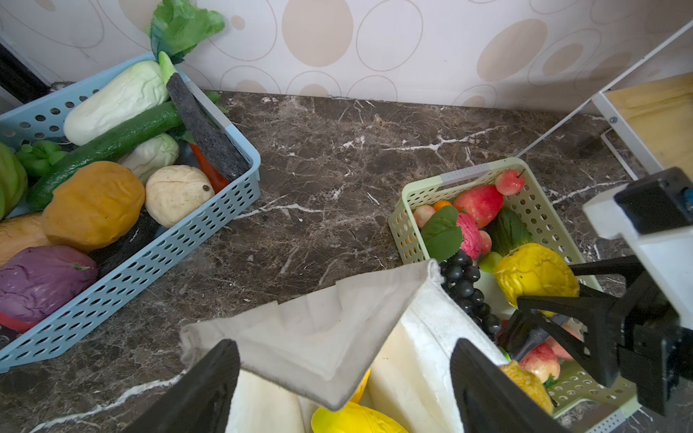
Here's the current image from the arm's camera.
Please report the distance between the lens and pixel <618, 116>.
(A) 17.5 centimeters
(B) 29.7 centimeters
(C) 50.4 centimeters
(B) 29.7 centimeters
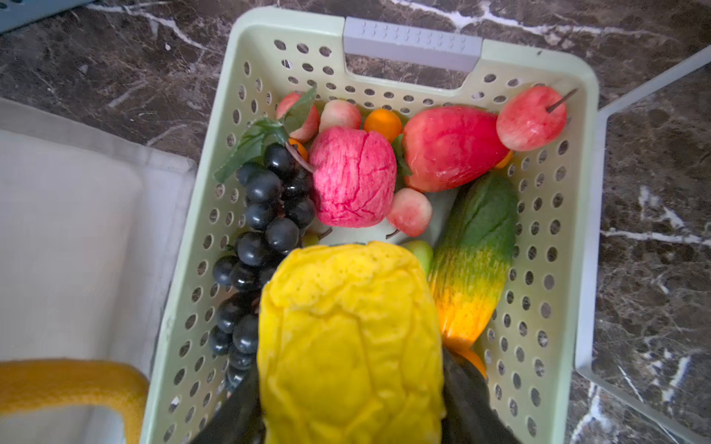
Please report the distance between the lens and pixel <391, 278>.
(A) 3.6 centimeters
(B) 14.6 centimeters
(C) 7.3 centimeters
(C) 7.3 centimeters
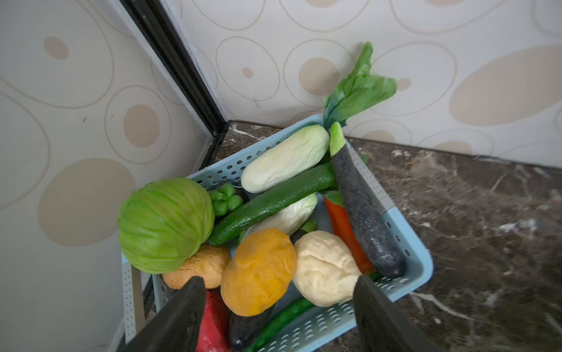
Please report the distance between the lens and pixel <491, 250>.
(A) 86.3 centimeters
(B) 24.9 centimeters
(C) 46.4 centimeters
(B) 24.9 centimeters
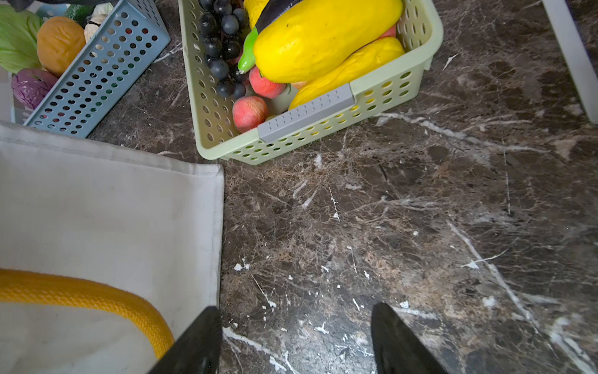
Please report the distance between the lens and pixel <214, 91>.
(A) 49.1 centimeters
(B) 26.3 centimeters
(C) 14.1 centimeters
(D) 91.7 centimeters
(B) 26.3 centimeters
